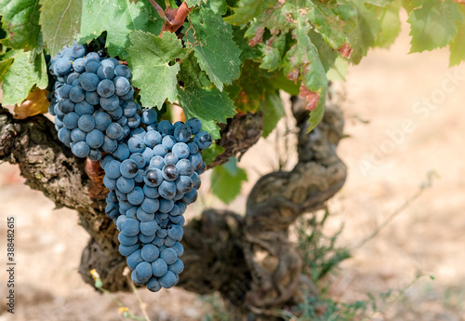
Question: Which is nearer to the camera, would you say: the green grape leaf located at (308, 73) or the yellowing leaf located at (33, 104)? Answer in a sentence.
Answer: In the comparison between the green grape leaf located at (308, 73) and the yellowing leaf located at (33, 104), the closer to the camera is the green grape leaf.

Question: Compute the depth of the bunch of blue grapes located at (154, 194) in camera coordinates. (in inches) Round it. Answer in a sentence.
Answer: The distance from the camera to the bunch of blue grapes located at (154, 194) is 26 in.

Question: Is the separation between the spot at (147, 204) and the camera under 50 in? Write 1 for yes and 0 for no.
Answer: 1

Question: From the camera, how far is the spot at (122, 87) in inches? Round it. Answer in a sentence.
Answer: The camera sees the spot at (122, 87) at a depth of 26 in.

